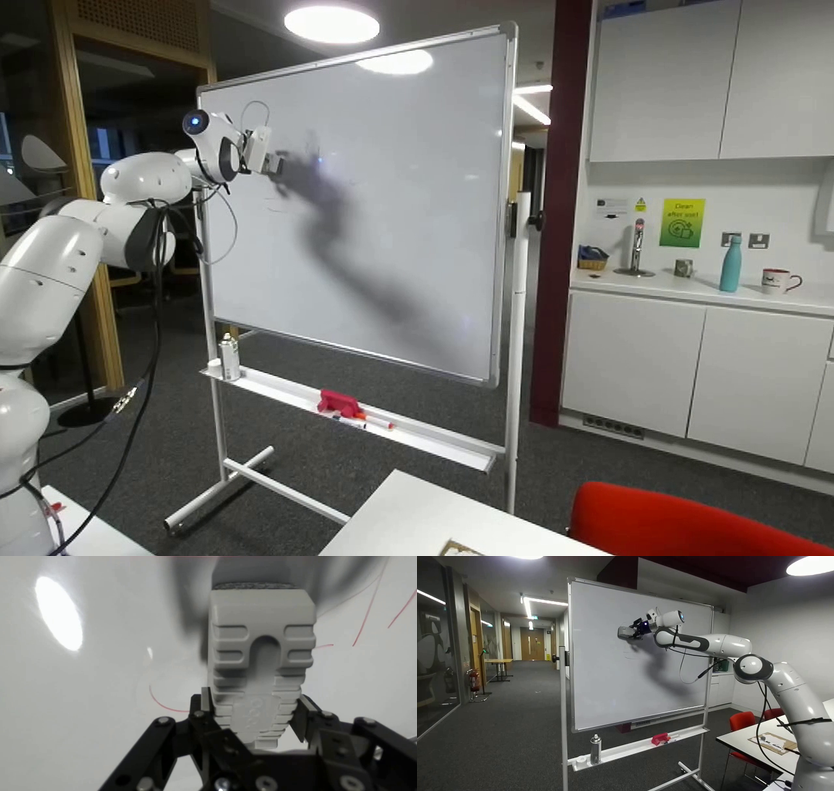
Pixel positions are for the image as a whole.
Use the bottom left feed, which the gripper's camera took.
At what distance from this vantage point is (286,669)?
5.60 inches

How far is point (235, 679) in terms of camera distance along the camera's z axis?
0.467 feet

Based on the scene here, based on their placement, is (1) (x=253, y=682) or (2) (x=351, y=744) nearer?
(2) (x=351, y=744)

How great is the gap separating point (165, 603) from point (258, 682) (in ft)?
0.259

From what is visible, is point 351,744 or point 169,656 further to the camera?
point 169,656

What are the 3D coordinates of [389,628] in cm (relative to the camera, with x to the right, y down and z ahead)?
(15.3, -3.9, 20.4)

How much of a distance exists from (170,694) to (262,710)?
0.285ft

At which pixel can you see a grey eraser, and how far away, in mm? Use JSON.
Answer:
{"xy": [262, 684], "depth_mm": 146}

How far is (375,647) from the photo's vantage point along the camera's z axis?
0.216 m

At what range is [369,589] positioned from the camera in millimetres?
176

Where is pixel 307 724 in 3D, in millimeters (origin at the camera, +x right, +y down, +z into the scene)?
(57, 29, 139)

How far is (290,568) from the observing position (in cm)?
15.6

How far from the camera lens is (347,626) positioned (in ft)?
0.640

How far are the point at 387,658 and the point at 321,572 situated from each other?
0.421 ft

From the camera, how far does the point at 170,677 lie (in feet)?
0.650

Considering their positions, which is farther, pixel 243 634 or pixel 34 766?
pixel 34 766

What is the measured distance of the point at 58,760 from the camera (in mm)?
237

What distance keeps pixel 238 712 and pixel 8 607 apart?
15.3cm
